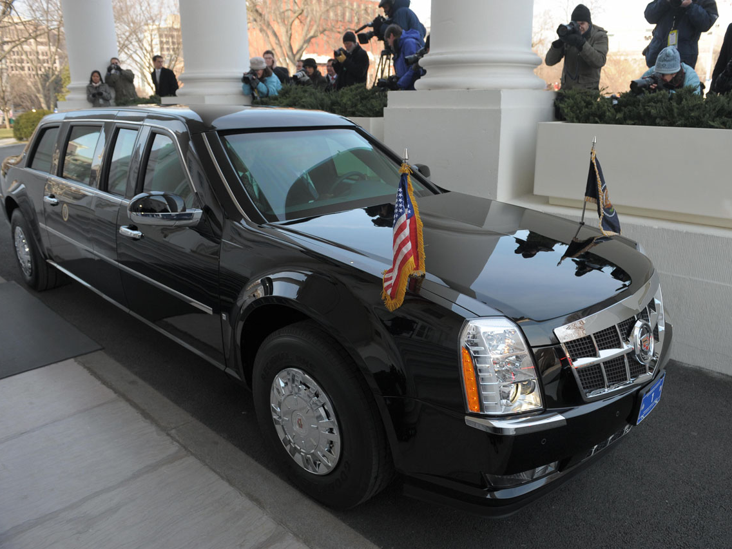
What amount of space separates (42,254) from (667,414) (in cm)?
507

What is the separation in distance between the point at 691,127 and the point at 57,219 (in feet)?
16.5

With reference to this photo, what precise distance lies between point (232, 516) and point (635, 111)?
14.8ft

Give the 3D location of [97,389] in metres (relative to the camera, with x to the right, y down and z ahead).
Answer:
(-1.73, 0.74, 3.97)

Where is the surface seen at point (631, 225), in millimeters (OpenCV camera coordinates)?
(2124, -390, 4821)

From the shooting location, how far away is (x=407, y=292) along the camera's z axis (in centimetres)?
242

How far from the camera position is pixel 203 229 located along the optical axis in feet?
10.8

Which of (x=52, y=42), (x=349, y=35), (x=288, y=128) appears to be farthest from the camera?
(x=52, y=42)

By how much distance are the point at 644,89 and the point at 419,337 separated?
423 cm

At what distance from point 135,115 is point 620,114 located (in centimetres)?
391

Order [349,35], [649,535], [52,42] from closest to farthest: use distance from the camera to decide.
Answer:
[649,535] < [349,35] < [52,42]

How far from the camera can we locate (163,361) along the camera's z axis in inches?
174

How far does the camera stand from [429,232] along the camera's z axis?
3101 millimetres

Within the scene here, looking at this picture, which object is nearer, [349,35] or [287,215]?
[287,215]

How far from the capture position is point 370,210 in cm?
346

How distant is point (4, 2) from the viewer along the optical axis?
3242 cm

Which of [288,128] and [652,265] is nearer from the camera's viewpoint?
[652,265]

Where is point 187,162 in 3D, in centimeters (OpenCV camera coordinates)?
(-101, -63, 347)

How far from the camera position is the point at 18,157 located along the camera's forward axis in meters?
5.89

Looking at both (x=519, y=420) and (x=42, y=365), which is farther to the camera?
(x=42, y=365)

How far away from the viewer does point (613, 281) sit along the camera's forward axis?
2727 mm

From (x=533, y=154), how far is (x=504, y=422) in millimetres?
4364

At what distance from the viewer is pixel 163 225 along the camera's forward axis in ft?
11.3
